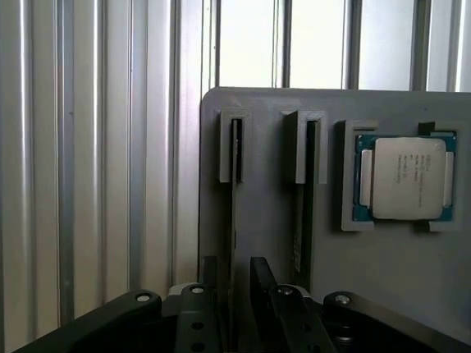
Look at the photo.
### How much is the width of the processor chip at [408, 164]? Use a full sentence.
Width-wise, the processor chip at [408, 164] comes in at 0.037 m.

